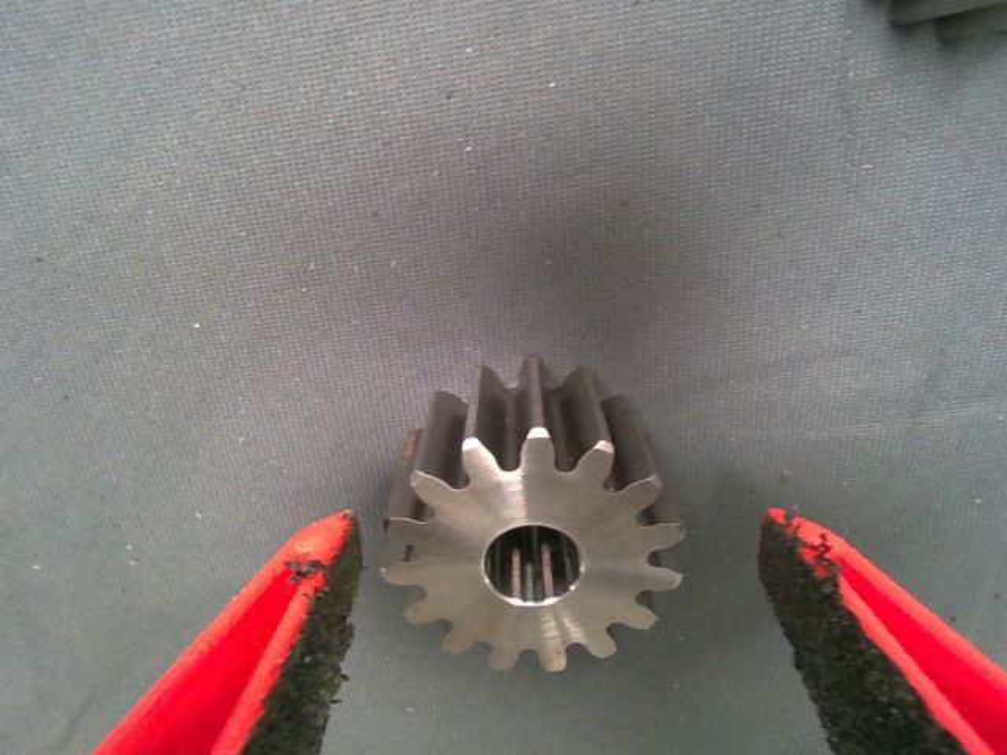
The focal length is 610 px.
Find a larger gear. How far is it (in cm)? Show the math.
Pixel: (526, 522)
Endpoints: (388, 580), (654, 464)
Size in pixels = √((654 - 388)² + (580 - 464)²) = 290 px
Actual size ≈ 4.5 cm
Depth = focal length · actual size / size in pixels = 610 · 4.5 / 290 = 9.5 cm
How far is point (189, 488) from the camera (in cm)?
12.7
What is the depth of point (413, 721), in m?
0.156
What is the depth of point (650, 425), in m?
0.121
